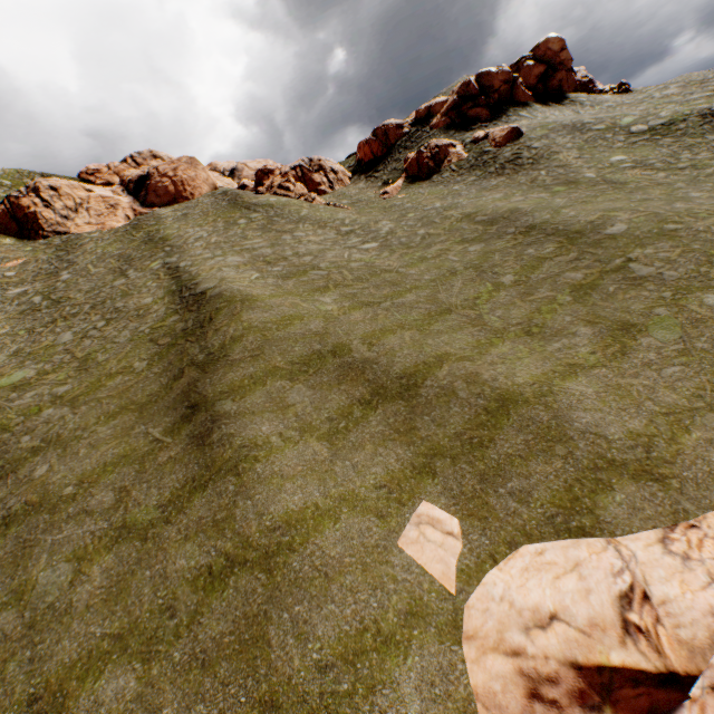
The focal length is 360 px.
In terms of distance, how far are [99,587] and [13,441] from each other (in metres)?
10.1

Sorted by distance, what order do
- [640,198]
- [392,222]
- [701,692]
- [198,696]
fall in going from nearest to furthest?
[701,692] < [198,696] < [640,198] < [392,222]

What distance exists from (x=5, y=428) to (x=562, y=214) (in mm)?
31320

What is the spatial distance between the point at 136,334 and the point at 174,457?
1125cm

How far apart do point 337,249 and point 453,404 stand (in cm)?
1813

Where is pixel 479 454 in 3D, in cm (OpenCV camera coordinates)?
(357, 286, 1045)

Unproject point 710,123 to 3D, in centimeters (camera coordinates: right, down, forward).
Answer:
(2711, -1794, 2741)

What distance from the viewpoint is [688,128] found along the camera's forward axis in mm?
27922

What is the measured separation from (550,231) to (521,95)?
104 ft

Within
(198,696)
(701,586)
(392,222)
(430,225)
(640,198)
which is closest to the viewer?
(701,586)

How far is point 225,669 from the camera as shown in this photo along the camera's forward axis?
735cm

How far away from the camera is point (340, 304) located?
1905 cm

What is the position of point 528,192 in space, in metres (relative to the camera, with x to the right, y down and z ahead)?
(13.18, -12.66, 27.47)

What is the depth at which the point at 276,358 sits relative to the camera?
15.1 metres

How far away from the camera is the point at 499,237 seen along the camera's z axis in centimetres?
2266

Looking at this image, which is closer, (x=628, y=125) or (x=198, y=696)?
(x=198, y=696)

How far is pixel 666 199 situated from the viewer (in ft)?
66.9

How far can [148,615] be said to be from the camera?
28.3 feet

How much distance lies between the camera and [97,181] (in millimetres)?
57406

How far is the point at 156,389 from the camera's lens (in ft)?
52.6

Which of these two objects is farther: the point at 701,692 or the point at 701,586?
the point at 701,586

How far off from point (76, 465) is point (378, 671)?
12.9 metres

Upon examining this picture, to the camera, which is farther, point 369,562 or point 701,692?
point 369,562
